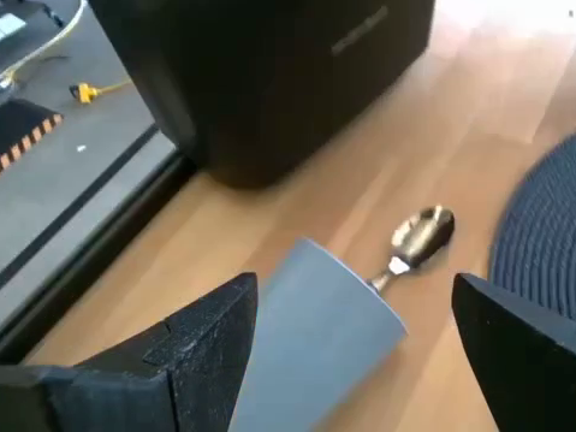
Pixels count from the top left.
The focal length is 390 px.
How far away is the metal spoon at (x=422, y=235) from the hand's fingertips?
0.156m

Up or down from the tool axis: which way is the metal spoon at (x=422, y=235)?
down

